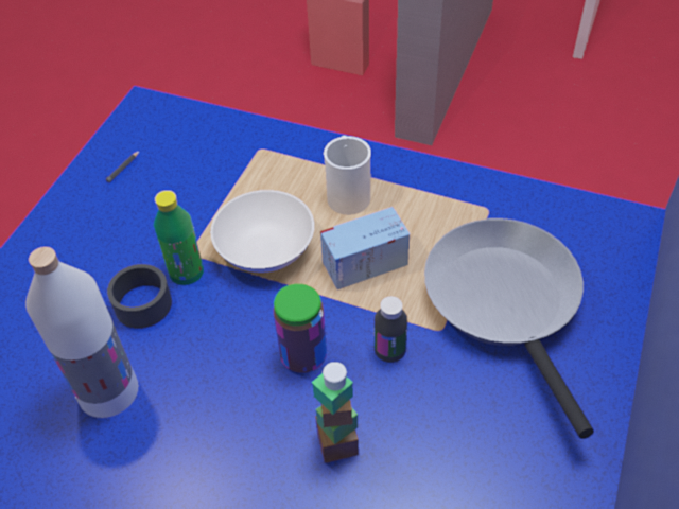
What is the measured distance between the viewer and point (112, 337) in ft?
3.57

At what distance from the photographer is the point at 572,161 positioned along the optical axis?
8.629ft

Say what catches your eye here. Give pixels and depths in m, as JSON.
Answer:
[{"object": "cylinder", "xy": [334, 376], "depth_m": 0.995}, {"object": "mug", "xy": [348, 181], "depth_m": 1.346}, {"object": "bottle", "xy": [177, 241], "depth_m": 1.241}]

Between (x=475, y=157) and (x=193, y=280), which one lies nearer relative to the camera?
(x=193, y=280)

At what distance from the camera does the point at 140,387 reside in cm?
120.7

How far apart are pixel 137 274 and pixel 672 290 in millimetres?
791

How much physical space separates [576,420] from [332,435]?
319mm

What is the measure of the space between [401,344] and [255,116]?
2.011ft

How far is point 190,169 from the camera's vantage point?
1.50 metres

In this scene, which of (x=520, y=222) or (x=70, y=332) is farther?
(x=520, y=222)

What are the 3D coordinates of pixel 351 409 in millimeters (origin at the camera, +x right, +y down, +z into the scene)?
(15, 195, 1031)

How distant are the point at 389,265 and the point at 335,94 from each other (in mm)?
1671

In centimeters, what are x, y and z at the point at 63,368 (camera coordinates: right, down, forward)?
(-36.6, 15.1, 108.4)

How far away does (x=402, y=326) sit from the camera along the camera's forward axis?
116.2 cm

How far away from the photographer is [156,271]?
128.3 cm

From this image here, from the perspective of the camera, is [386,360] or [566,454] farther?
[386,360]

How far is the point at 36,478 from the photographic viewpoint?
3.676 ft

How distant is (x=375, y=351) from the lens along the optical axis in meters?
1.23
